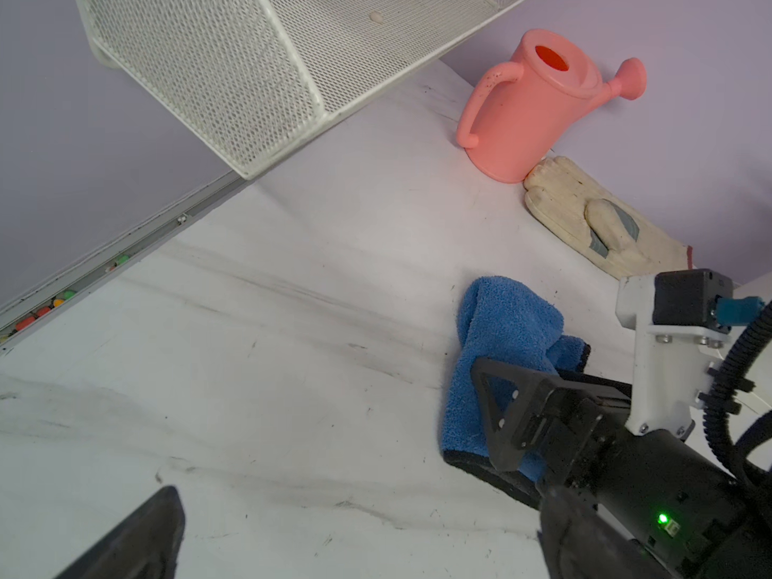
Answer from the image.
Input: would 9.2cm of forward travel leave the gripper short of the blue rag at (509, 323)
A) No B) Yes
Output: B
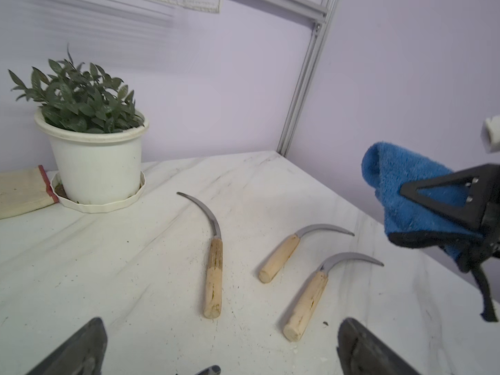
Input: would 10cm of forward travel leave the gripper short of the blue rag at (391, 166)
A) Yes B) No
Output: A
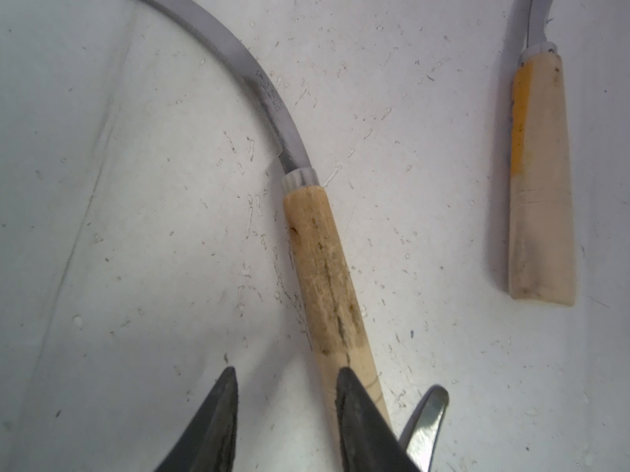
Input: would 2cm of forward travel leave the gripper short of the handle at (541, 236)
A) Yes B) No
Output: A
